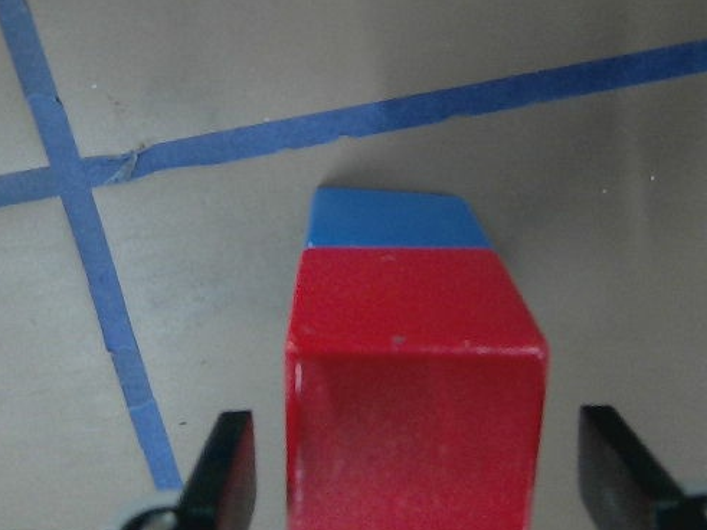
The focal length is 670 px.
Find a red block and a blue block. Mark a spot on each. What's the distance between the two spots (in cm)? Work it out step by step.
Red block: pixel (416, 350), depth ≈ 12.1 cm
Blue block: pixel (350, 218), depth ≈ 18.5 cm
Offset across the image ≈ 2.5 cm
Depth offset = 18.5 - 12.1 = 6.4 cm
Distance = sqrt(offset across the image^2 + depth offset^2) = sqrt(2.5^2 + 6.4^2) = 6.9 cm
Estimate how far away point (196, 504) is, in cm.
11.3
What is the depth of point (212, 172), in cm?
21.0
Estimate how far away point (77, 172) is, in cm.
20.9
